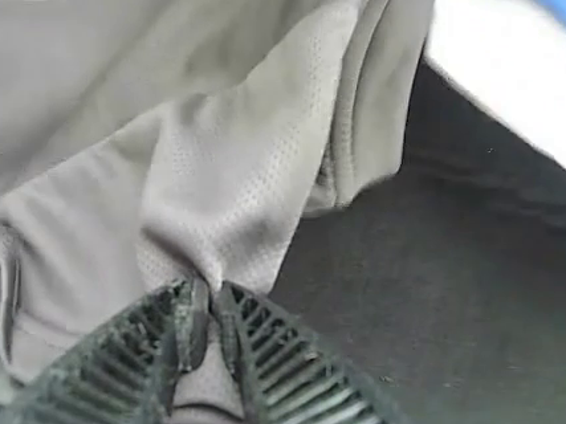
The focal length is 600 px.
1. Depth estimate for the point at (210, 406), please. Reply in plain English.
The distance between the lens and the point at (210, 406) is 5.1 inches.
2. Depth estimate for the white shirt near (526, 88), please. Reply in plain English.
The distance between the lens and the white shirt near (526, 88) is 7.6 inches.
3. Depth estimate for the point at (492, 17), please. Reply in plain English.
The distance between the lens and the point at (492, 17) is 7.3 inches.
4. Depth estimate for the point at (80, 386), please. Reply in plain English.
The distance between the lens and the point at (80, 386) is 3.6 inches.
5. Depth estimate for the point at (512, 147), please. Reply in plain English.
The distance between the lens and the point at (512, 147) is 10.4 inches.
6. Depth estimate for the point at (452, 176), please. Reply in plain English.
The distance between the lens and the point at (452, 176) is 10.3 inches.
